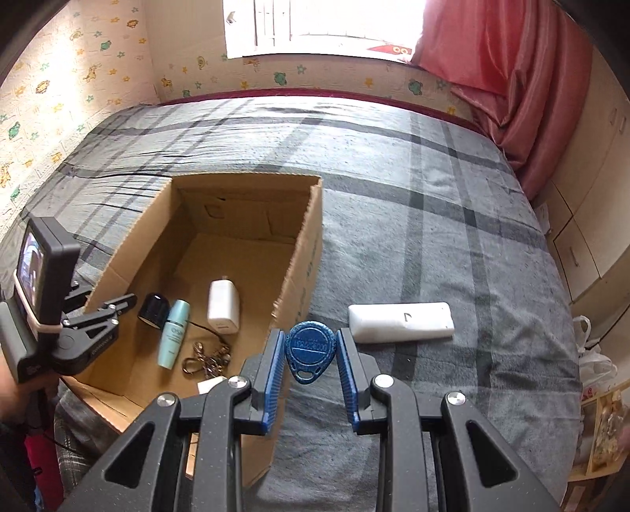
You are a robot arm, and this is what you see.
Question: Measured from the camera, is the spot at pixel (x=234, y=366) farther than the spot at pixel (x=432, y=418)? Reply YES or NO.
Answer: YES

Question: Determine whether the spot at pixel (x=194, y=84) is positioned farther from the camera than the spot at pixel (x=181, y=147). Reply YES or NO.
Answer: YES

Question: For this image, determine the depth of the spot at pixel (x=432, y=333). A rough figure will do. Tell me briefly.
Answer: Estimated at 257 mm.

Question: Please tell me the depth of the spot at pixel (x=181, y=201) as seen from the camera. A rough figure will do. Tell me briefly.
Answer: Somewhere near 304 mm.

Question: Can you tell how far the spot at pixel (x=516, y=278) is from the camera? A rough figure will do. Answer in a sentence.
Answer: I'd estimate 301 mm.

